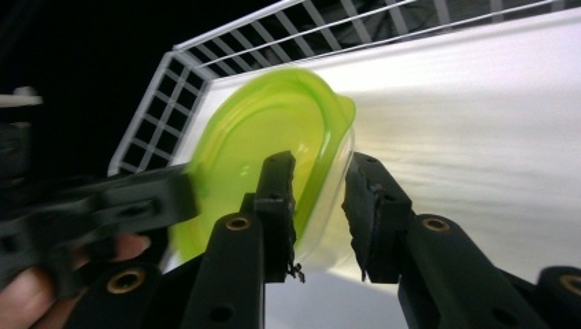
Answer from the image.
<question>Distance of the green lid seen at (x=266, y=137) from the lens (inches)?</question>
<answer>roughly 6.6 inches</answer>
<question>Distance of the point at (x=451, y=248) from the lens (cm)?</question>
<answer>roughly 6.2 centimeters</answer>
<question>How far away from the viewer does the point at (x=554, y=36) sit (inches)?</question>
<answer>roughly 8.3 inches</answer>
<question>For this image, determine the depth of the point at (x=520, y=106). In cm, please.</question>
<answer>roughly 21.0 centimeters</answer>
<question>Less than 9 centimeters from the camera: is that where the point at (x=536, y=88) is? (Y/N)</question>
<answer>N</answer>
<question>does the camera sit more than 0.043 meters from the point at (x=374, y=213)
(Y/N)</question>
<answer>Y</answer>
